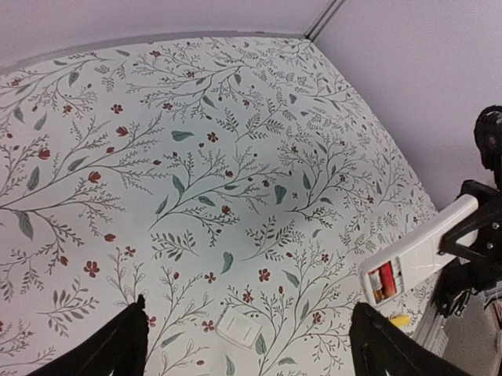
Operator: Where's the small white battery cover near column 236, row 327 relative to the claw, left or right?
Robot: Left
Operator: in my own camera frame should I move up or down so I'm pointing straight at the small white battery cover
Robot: Down
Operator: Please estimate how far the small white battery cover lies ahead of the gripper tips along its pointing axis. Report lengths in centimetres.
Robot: 11.2 centimeters
